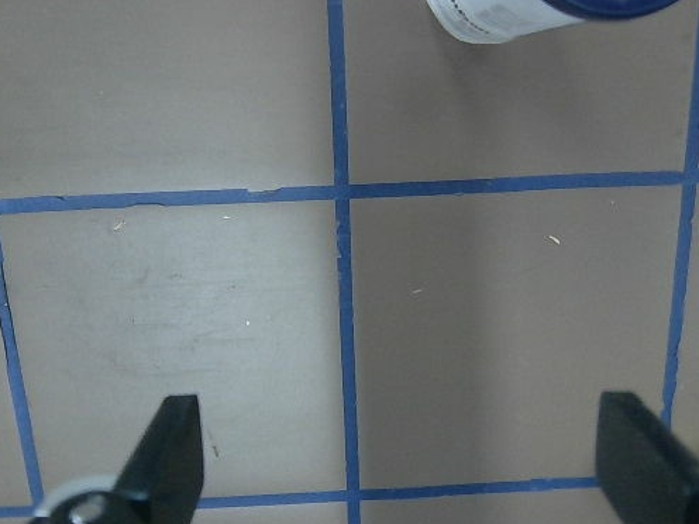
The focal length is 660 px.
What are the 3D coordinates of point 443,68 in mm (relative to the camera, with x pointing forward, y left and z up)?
(424, -61, 126)

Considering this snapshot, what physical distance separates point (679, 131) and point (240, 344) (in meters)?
0.336

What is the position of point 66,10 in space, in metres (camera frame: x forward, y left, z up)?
(0.407, 0.176, 0.157)

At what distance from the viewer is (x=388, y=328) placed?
47.4cm

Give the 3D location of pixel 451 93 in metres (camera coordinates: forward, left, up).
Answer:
(0.429, -0.067, 0.110)

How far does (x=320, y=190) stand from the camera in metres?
0.444

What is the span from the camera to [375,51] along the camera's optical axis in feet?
1.377

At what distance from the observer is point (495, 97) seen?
1.412 ft

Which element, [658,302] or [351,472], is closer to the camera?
[658,302]

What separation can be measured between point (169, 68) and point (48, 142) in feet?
0.310

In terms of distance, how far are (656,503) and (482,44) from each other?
1.168 ft

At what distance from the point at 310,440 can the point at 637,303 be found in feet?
0.850

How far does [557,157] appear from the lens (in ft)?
1.453

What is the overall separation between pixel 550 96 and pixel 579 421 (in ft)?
0.800

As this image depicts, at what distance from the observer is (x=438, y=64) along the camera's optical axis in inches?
16.66

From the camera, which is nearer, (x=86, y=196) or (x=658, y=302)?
(x=86, y=196)

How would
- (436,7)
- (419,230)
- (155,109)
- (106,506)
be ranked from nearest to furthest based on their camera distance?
(106,506) < (436,7) < (155,109) < (419,230)

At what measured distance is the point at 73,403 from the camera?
19.00 inches

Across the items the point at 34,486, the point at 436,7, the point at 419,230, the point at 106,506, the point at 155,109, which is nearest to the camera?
the point at 106,506

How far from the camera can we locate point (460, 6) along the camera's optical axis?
33.1cm

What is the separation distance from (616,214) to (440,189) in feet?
0.410

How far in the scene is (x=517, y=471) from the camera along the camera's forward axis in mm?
511

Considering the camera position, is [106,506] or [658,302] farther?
[658,302]
